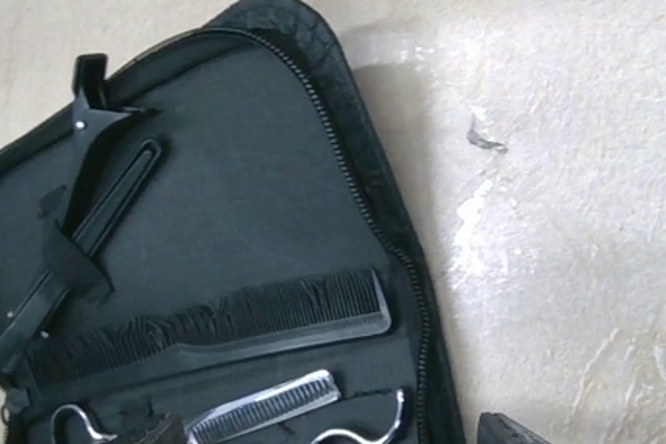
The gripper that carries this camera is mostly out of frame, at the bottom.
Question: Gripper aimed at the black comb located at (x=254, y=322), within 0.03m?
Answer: no

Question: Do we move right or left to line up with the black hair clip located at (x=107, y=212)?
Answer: Should be left.

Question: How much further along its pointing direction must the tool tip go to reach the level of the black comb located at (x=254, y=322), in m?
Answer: The black comb located at (x=254, y=322): 0.07m.

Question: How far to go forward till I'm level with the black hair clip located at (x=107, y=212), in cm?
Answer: About 11cm.

